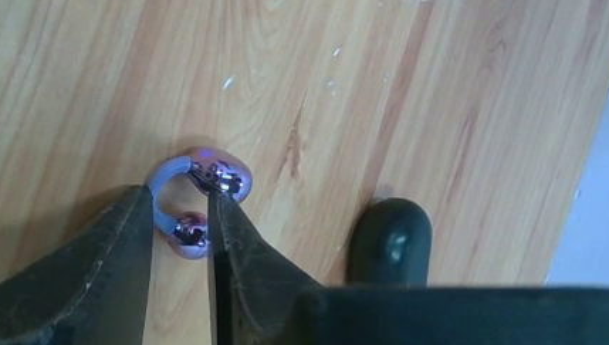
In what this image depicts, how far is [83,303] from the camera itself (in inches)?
3.06

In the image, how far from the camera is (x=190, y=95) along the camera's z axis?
0.504ft

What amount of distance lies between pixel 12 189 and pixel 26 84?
0.072 feet

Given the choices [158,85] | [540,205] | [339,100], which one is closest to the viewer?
[158,85]

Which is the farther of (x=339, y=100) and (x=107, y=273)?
(x=339, y=100)

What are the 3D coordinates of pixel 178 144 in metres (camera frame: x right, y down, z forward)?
(-0.033, -0.007, 0.155)

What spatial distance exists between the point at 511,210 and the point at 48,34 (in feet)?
1.305

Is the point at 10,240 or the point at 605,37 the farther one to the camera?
the point at 605,37

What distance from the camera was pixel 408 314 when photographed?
3.5 cm

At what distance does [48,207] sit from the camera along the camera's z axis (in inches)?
4.99

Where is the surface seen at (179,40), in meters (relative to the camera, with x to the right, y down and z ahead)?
(-0.030, -0.032, 0.144)

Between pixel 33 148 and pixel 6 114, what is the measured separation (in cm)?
1.0

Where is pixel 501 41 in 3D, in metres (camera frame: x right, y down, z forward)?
(0.102, -0.069, 0.337)

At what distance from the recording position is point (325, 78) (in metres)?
0.205

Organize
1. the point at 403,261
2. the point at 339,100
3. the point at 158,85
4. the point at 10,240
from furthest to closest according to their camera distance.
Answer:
the point at 403,261 → the point at 339,100 → the point at 158,85 → the point at 10,240

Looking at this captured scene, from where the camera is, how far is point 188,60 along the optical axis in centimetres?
14.9

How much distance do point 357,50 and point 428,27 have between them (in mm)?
56

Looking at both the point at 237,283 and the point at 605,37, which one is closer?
the point at 237,283

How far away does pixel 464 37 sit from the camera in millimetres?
294

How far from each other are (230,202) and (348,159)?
0.355 feet

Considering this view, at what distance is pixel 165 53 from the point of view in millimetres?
142

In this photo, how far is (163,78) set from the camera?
14.4 cm

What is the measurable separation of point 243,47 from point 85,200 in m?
0.061
